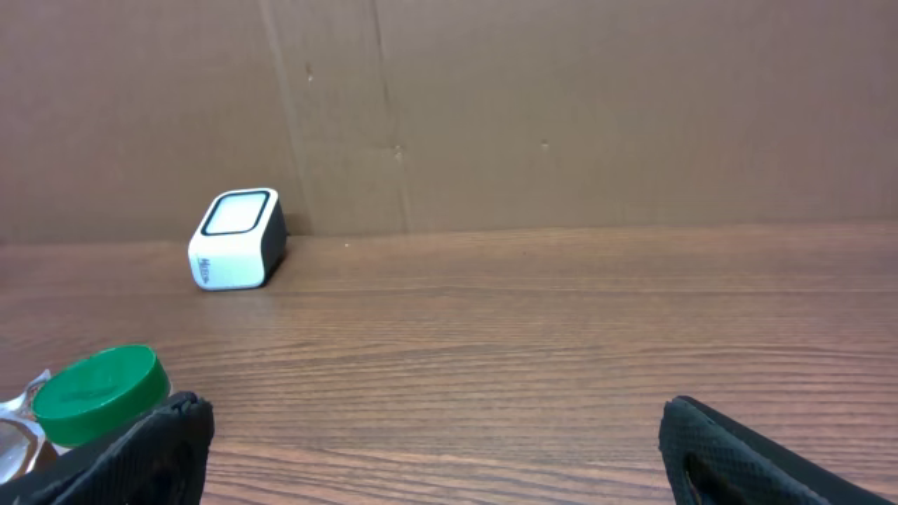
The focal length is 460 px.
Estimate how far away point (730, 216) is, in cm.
58.0
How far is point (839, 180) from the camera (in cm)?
54.1
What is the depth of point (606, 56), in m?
0.525
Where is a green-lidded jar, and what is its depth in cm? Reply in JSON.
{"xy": [110, 386], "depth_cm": 27.4}
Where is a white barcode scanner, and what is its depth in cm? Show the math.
Location: (235, 250)
Edge pixels: (190, 242), (285, 236)
Span in the image = sqrt((285 - 190)^2 + (242 - 236)^2) = 95 px
Physical span ≈ 11.2 cm
Depth = focal length * physical span / span in the image = 460 * 11.2 / 95 = 54.2 cm
